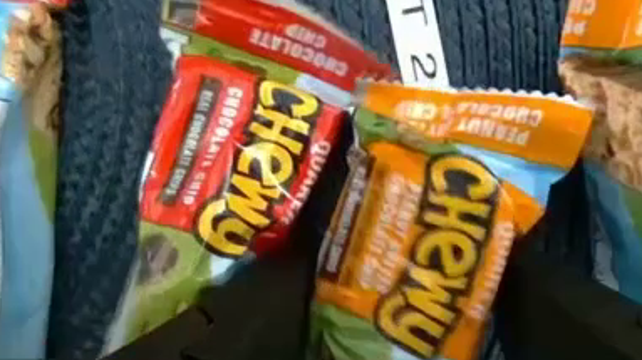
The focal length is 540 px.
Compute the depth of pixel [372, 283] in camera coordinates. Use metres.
Its depth is about 0.09 metres.
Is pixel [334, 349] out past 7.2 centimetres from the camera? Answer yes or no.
Yes
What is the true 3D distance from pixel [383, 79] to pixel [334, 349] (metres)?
Approximately 0.05 metres.
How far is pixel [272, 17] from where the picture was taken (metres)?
Depth: 0.09 metres.
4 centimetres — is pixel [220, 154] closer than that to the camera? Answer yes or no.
No
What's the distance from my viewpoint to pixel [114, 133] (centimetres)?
Its depth is about 11 centimetres.
